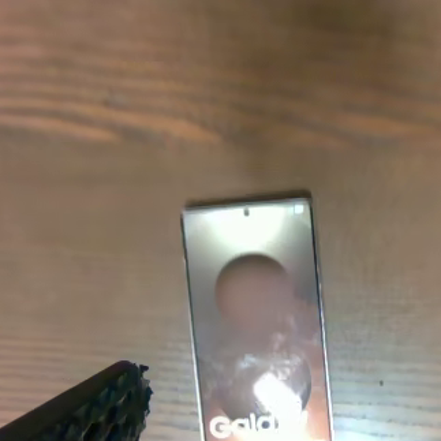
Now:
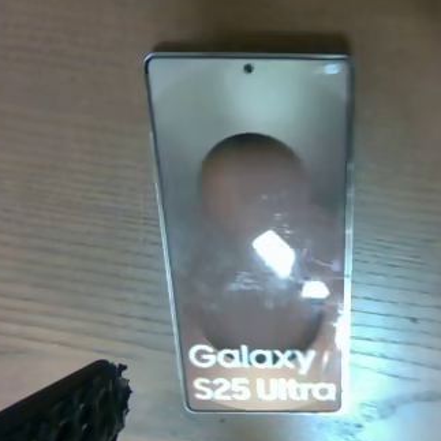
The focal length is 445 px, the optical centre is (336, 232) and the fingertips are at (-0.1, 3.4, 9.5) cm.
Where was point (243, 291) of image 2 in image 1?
[250, 369]
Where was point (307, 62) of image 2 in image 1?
[283, 204]
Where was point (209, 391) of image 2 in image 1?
out of view
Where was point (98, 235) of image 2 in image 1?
[144, 338]
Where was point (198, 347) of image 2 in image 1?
[217, 419]
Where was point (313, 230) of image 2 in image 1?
[297, 316]
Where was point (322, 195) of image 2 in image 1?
[301, 291]
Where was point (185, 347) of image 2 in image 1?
[206, 421]
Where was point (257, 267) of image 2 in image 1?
[258, 348]
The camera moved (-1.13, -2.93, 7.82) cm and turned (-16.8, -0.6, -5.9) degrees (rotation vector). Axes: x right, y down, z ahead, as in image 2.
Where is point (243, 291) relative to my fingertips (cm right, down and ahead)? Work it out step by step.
In image 1: (250, 369)
Lens distortion: small
Corrected for the turn = (250, 369) rotated by (16.8, 0.6, 5.9) degrees = (252, 226)
Shift in y = 226 - 291 = -65 px
Pixels from centre = 226 - 232 = -6 px
Depth = (focal length * move down - pixels from centre * move ahead) / shift = (445 * (-2.93) - (-6) * 7.82) / (-65) = (-1303.85 - (-46.92)) / (-65) = -1256.93 / (-65) = 19.3 cm
Right of the camera = (x - centre x) * depth / focal length = (243 - 336) * 19.3 / 445 = -4.0 cm
Down from the camera = (y - centre y) * depth / focal length = (291 - 232) * 19.3 / 445 = 2.6 cm
Offset = (right, down, depth) - fingertips = (-4.0, 2.6, 19.3) - (-0.1, 3.4, 9.5) = (-3.9, -0.8, 9.8) cm
Would closing now pinch that exact spot? no
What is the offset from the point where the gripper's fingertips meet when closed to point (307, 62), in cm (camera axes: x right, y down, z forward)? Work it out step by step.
In image 1: (283, 204)
Lens distortion: small
Corrected for the turn = (283, 204) rotated by (16.8, 0.6, 5.9) degrees = (295, 61)
Shift in x = 295 - 307 = -12 px
Pixels from centre = 295 - 336 = -41 px
Depth = (focal length * move right - pixels from centre * move ahead) / shift = (445 * (-1.13) - (-41) * 7.82) / (-12) = (-502.85 - (-320.62)) / (-12) = -182.23 / (-12) = 15.2 cm
Right of the camera = (x - centre x) * depth / focal length = (307 - 336) * 15.2 / 445 = -1.0 cm
Down from the camera = (y - centre y) * depth / focal length = (62 - 232) * 15.2 / 445 = -5.8 cm
Offset = (right, down, depth) - fingertips = (-1.0, -5.8, 15.2) - (-0.1, 3.4, 9.5) = (-0.9, -9.2, 5.7) cm
Would closing now pinch that exact spot? no
